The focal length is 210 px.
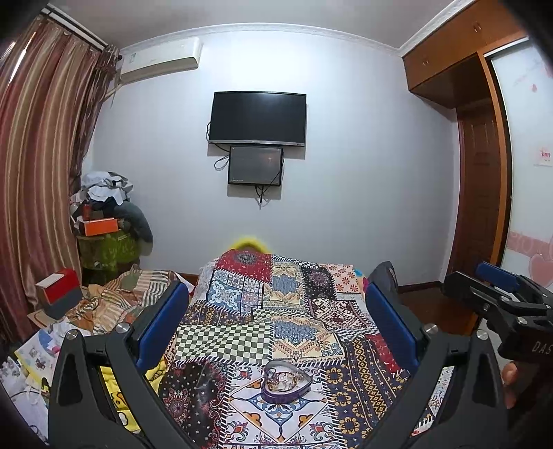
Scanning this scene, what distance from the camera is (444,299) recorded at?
62.33 inches

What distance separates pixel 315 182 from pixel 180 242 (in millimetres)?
1199

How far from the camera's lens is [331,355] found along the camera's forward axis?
406mm

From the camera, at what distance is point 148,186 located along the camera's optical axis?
1.539 m

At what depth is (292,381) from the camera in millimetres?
332

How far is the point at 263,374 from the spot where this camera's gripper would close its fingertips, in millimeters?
368

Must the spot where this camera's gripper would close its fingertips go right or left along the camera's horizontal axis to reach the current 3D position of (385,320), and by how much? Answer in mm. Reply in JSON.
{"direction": "right", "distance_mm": 65}

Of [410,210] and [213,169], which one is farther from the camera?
[410,210]

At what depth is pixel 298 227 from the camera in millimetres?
1665

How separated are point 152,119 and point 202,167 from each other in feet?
2.248

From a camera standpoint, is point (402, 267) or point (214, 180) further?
point (402, 267)

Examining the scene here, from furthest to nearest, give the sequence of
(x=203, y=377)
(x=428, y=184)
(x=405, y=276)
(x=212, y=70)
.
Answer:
(x=405, y=276), (x=428, y=184), (x=212, y=70), (x=203, y=377)

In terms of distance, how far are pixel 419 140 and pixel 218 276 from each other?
201.3cm

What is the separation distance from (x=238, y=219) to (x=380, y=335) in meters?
1.339

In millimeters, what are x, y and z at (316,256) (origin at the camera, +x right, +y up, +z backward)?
(319, -276, -1715)

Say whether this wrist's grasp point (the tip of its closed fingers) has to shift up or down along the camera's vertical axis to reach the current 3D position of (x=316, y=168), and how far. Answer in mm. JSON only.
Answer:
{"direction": "up", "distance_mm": 451}

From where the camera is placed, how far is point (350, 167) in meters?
1.597

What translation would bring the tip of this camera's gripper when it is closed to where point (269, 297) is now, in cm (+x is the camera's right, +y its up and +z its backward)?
(-3.0, -25.6, -66.1)

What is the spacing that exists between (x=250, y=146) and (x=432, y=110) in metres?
1.891

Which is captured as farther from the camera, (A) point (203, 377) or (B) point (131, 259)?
(B) point (131, 259)

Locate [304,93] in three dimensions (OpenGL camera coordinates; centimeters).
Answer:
(21.9, 104.3, -148.0)

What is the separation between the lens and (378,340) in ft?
1.465

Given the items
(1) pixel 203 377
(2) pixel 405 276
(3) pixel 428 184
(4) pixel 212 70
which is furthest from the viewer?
(2) pixel 405 276

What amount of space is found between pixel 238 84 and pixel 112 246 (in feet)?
5.208

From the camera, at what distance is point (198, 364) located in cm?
36.5

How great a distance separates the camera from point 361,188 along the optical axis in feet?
5.343

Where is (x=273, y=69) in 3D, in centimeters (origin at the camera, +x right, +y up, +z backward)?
(-3.6, 126.4, -143.0)
